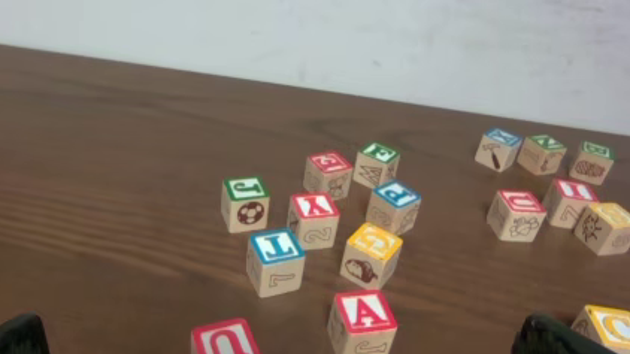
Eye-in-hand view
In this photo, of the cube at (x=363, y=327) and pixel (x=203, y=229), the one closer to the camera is the cube at (x=363, y=327).
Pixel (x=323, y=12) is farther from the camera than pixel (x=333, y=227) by 21.0 cm.
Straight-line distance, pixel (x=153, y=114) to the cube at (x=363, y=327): 34.3 cm.
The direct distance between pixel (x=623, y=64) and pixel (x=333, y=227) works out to 43.7 cm.
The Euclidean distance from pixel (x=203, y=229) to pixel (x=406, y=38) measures 35.0 cm.
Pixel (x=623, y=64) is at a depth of 57.8 cm.
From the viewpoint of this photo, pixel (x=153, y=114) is 50.6 cm away.
